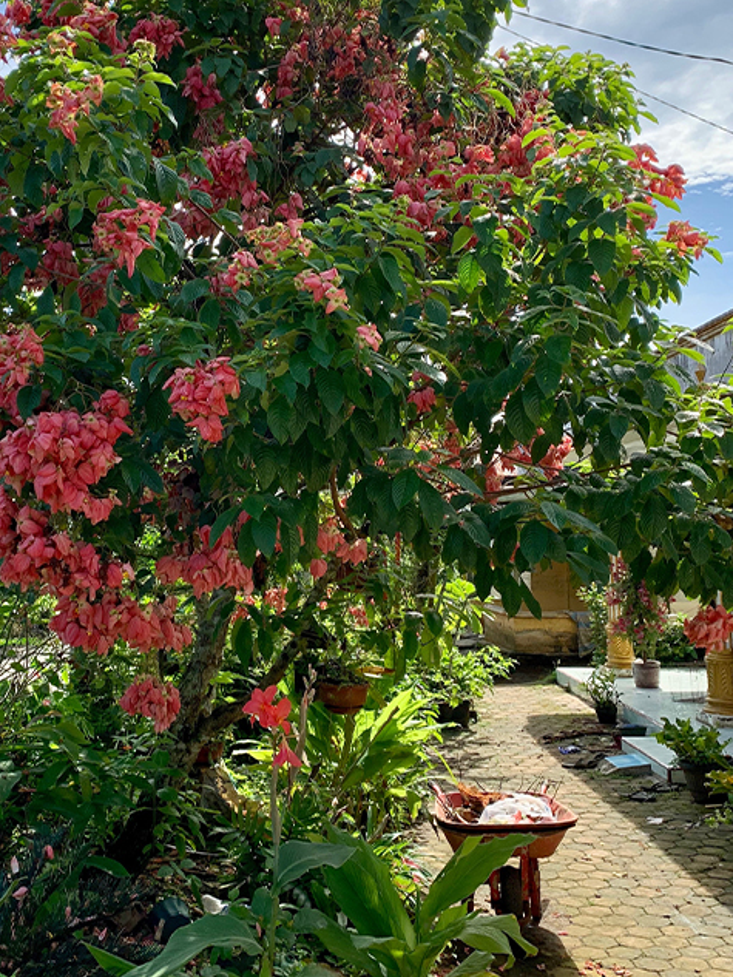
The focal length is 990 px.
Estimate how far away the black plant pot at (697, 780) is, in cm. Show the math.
Edge pixels: (696, 763), (696, 803)
Actual size ≈ 30.3 cm
Apparent size = 803 - 763 = 40 px
Distance from the camera = focal length · actual size / apparent size = 990 · 30.3 / 40 = 749.9 cm
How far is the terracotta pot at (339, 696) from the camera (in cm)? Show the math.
Edge pixels: (315, 697), (367, 697)
Actual size ≈ 32.4 cm
Apparent size = 367 - 315 = 52 px
Distance from the camera = focal length · actual size / apparent size = 990 · 32.4 / 52 = 616.8 cm
